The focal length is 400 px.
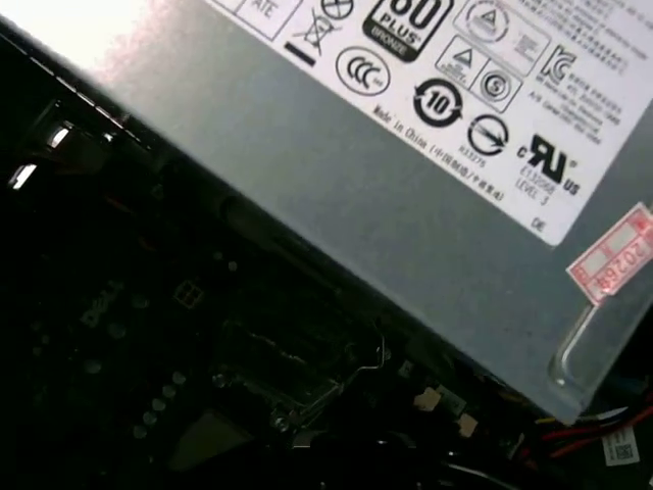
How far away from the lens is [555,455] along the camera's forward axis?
159mm

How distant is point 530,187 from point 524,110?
0.011 metres

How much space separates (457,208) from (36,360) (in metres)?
0.213

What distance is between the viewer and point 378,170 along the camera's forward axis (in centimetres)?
5.6

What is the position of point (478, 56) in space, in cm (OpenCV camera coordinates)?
(2.2, -2.8, 5.7)

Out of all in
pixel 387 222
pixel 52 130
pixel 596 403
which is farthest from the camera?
pixel 596 403

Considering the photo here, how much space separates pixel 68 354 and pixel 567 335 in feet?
0.686

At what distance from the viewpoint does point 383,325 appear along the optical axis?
0.204m

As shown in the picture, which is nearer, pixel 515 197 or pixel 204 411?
pixel 515 197

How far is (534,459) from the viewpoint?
161 mm

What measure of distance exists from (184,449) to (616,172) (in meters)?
0.198

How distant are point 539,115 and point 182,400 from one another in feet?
0.614

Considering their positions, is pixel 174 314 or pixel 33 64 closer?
pixel 33 64

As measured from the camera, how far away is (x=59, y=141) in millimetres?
166

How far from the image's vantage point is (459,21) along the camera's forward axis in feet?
0.189

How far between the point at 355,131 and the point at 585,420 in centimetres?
17.2

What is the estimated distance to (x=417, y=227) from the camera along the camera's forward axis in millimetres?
56

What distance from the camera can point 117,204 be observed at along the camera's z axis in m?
0.191

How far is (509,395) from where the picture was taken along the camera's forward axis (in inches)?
7.44

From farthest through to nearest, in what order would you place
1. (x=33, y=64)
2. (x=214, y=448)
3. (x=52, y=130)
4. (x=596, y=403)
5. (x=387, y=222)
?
(x=596, y=403)
(x=214, y=448)
(x=52, y=130)
(x=33, y=64)
(x=387, y=222)

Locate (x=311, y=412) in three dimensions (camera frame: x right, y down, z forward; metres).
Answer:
(-0.007, 0.079, 0.195)

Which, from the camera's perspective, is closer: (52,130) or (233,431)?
(52,130)

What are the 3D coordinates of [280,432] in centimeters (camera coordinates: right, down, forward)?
(-2.2, 8.7, 19.1)
